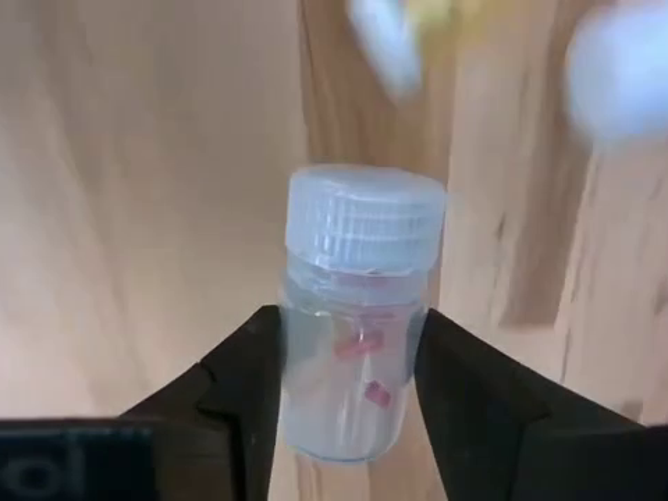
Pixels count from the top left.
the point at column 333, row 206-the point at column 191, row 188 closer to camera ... The point at column 333, row 206
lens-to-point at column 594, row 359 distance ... 19 cm
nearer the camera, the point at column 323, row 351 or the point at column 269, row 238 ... The point at column 323, row 351
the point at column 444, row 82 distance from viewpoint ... 14 cm
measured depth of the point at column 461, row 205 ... 16 cm
